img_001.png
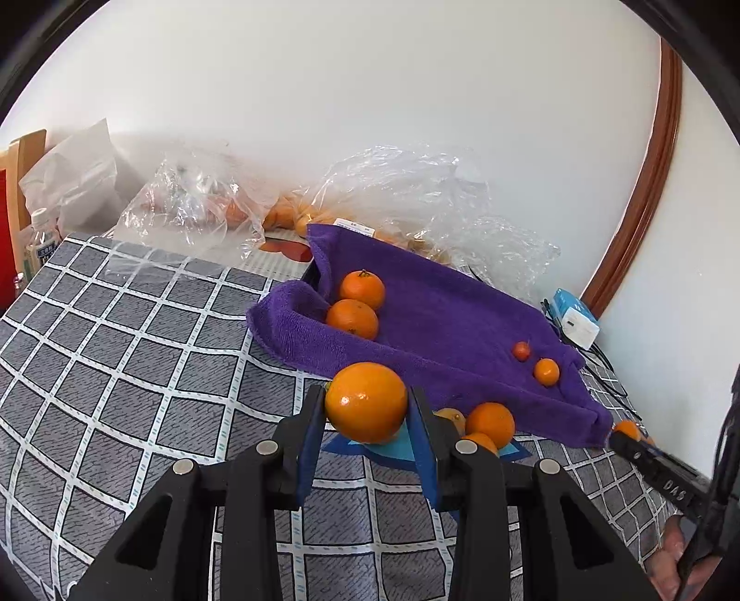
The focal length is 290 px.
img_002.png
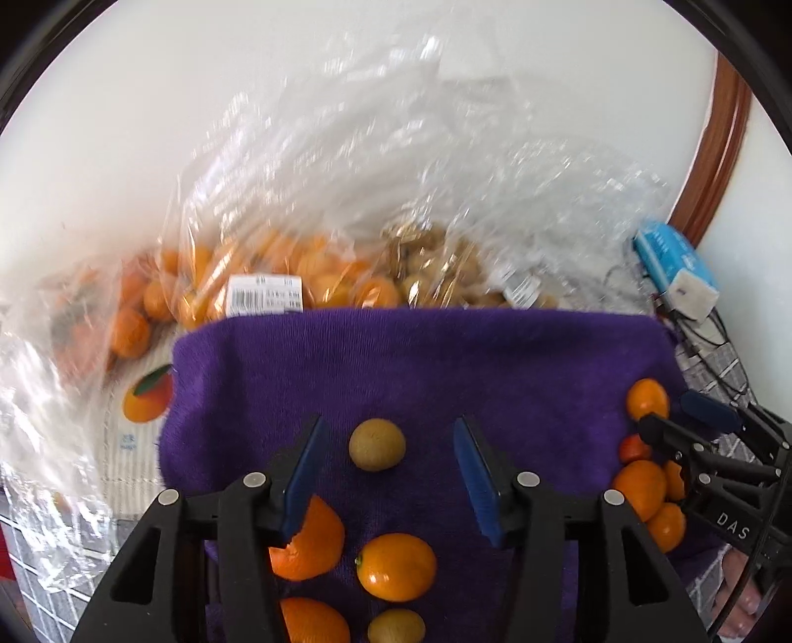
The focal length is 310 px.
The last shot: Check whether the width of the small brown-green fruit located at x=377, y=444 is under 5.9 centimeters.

yes

